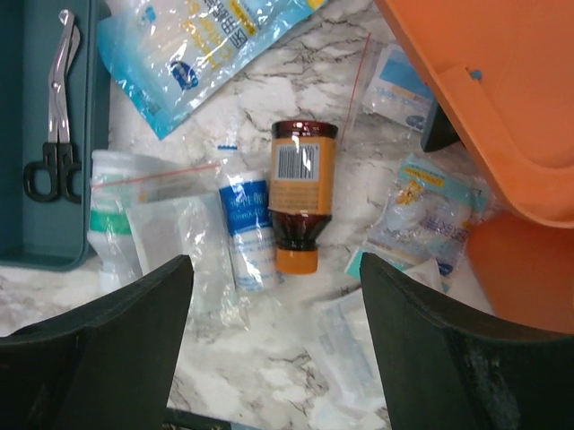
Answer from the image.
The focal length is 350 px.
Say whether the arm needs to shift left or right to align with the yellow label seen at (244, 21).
Going by the photo, left.

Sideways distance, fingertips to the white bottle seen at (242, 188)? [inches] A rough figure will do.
Roughly 1 in left for the white bottle seen at (242, 188).

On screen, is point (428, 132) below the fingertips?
No.

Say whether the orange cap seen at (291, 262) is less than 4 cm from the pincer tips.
No.

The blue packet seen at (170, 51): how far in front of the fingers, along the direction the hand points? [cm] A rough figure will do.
17 cm forward.

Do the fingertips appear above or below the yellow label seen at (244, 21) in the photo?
The fingertips appear below the yellow label seen at (244, 21) in the photo.

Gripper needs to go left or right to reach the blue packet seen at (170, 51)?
Left.

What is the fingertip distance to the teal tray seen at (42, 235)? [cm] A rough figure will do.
About 24 cm.

